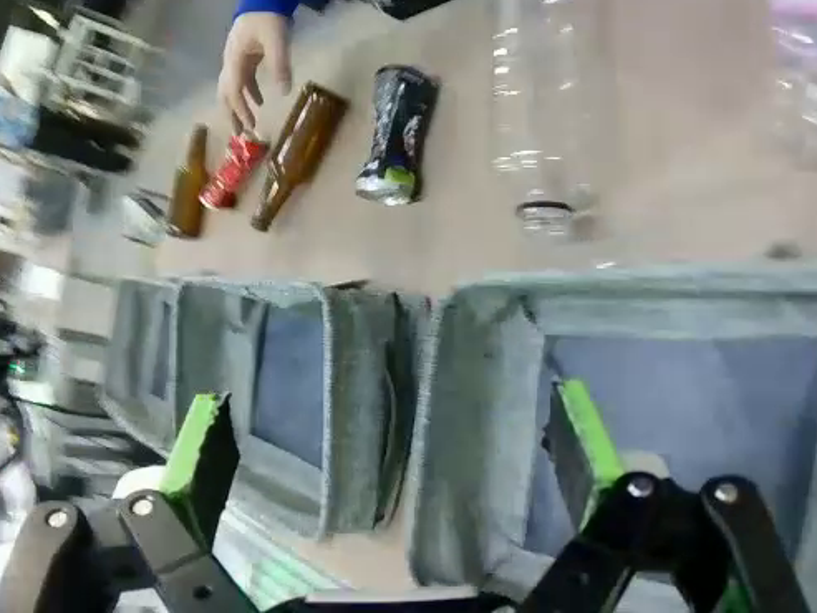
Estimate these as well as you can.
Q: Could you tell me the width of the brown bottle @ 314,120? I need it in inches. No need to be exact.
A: 2
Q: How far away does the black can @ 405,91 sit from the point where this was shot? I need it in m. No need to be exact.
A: 0.55
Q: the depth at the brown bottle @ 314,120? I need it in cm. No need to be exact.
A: 67
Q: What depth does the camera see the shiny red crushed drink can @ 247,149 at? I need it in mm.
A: 802
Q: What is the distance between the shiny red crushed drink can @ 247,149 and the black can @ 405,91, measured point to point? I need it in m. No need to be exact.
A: 0.32
